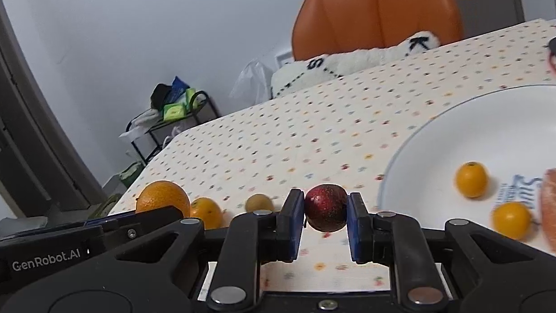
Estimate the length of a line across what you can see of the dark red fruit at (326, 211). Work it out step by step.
Actual size ≈ 2.0 cm
Edge pixels: (326, 184), (326, 233)
Apparent size = 233 − 184 = 49 px
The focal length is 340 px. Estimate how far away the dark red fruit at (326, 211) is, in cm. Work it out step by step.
Depth = focal length × actual size ÷ apparent size = 340 × 2.0 ÷ 49 = 13.9 cm
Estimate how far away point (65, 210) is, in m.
2.47
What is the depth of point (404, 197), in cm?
22.3
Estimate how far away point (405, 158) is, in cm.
24.7
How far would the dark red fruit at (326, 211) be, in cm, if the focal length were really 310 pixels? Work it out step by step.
Depth = focal length × actual size ÷ apparent size = 310 × 2.0 ÷ 49 = 12.7 cm
